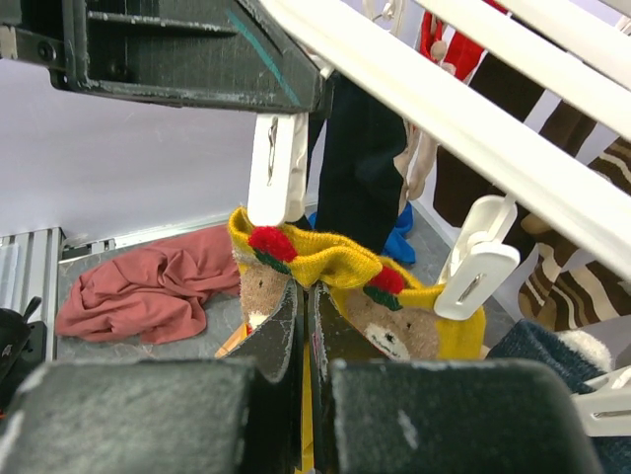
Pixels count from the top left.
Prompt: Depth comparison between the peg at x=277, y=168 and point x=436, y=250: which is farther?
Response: Point x=436, y=250

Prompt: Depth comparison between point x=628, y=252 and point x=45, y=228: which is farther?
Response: Point x=45, y=228

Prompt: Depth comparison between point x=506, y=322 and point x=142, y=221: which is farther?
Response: Point x=142, y=221

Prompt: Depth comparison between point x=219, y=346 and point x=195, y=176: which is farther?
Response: Point x=195, y=176

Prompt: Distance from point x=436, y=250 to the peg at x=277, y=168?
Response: 69.9 centimetres

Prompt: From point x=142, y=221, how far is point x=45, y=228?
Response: 16.8 centimetres

